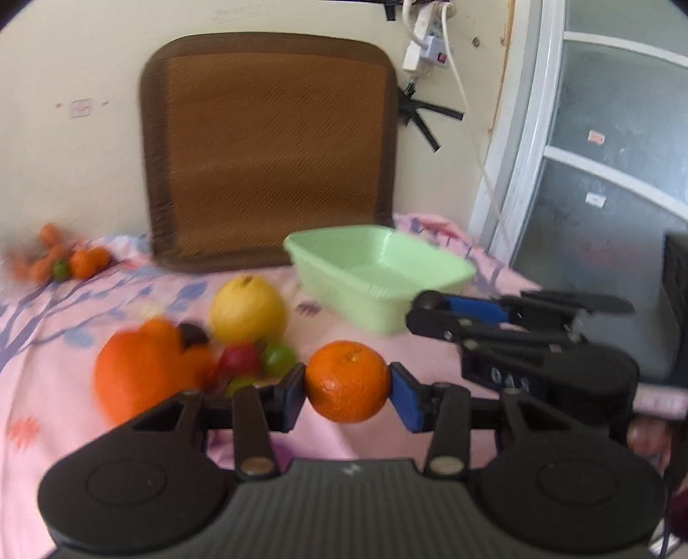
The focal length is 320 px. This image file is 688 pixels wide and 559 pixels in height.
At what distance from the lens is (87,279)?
0.971ft

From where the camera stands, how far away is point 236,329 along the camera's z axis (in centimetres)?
22.3

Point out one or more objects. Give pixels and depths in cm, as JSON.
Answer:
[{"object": "brown mat", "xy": [270, 151], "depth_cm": 40.6}, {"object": "yellow citrus", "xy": [248, 307], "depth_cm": 22.4}]

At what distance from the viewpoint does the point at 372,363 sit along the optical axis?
132mm

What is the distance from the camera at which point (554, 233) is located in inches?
21.05

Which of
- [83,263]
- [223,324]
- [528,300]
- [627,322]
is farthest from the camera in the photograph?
[83,263]

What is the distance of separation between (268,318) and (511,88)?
0.68 m

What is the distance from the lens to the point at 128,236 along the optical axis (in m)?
0.36

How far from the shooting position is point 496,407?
0.09m

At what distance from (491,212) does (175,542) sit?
2.417 feet

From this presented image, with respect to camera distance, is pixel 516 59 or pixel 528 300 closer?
pixel 528 300

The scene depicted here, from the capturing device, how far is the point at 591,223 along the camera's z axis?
0.46m

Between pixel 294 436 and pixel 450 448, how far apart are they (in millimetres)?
141

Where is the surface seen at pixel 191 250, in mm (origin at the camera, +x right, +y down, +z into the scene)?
(-219, -62, 396)

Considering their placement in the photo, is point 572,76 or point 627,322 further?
point 572,76

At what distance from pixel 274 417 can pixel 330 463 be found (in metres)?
0.04

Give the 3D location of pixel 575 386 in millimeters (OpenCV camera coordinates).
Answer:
(88, 36, 100)

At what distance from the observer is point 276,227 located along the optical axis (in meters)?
0.46
